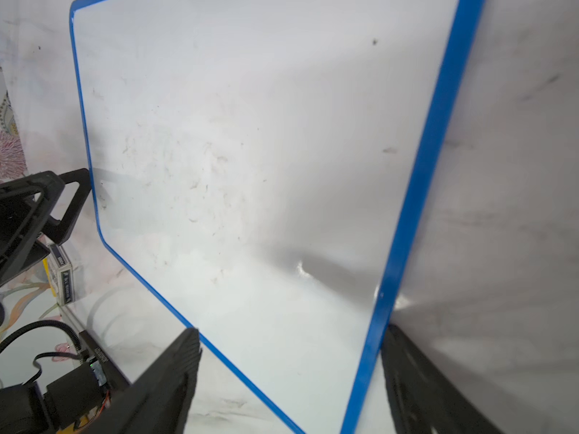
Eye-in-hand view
Give the depth of the spot at pixel (372, 384) relative to the camera.
1) 10.4 cm
2) 4.9 cm

1)

I'd like the distance from the camera to the spot at pixel (113, 92).
1) 8.9 cm
2) 17.9 cm

2)

What depth would a depth sensor at the camera report for the spot at pixel (316, 399)?
1) 18.5 cm
2) 27.2 cm
3) 12.6 cm
4) 8.6 cm

3)

What distance is the spot at pixel (75, 382) from the camera at?
1) 11.9 cm
2) 36.4 cm
3) 20.8 cm

2)

Find the depth of the spot at pixel (246, 417).
1) 59.7 cm
2) 112.3 cm
3) 16.9 cm
4) 31.7 cm

3)

Nearer to camera: the spot at pixel (269, 395), or the spot at pixel (204, 374)?
1) the spot at pixel (204, 374)
2) the spot at pixel (269, 395)

2)

